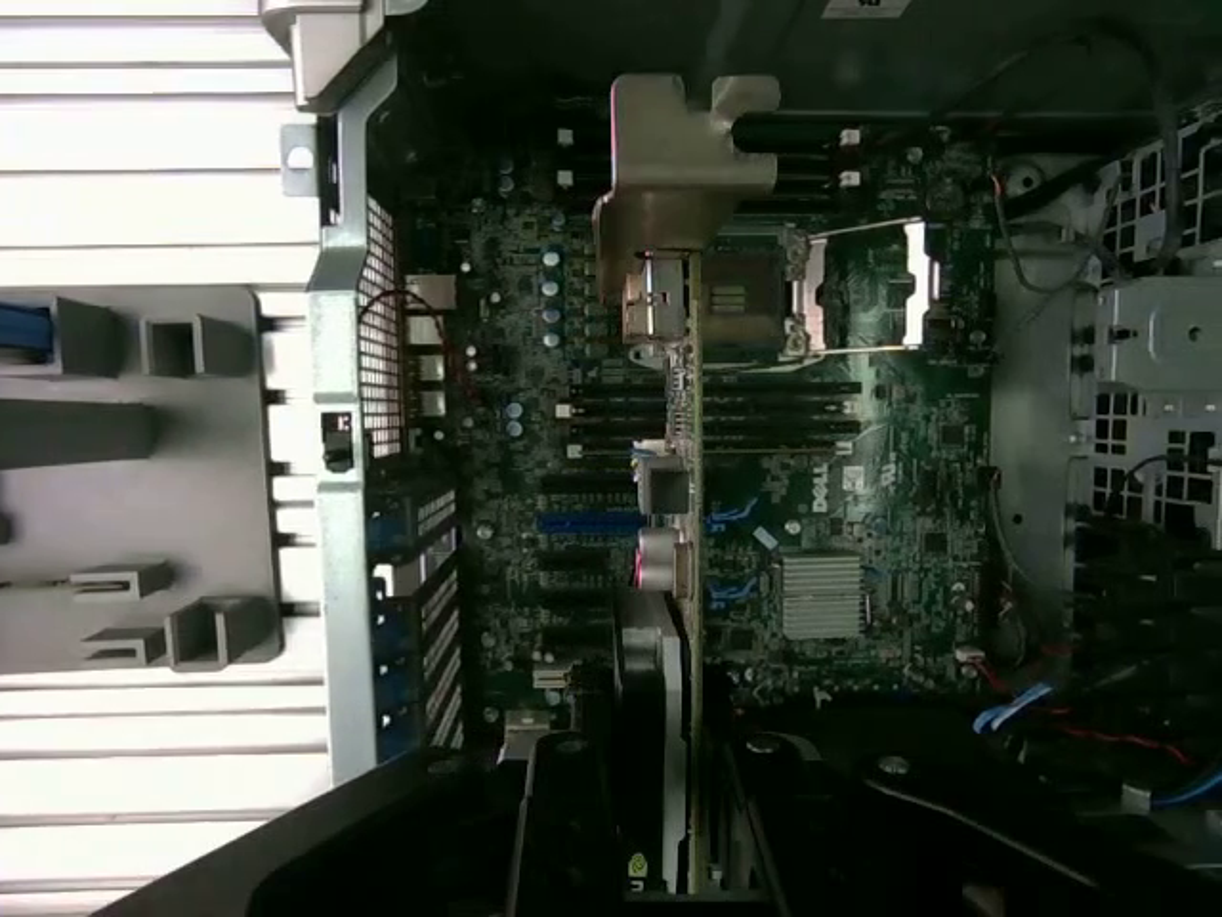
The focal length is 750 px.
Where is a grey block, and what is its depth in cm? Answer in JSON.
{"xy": [218, 631], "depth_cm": 37.7}
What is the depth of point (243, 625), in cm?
39.5
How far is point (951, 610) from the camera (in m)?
0.406
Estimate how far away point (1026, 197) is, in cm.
40.1
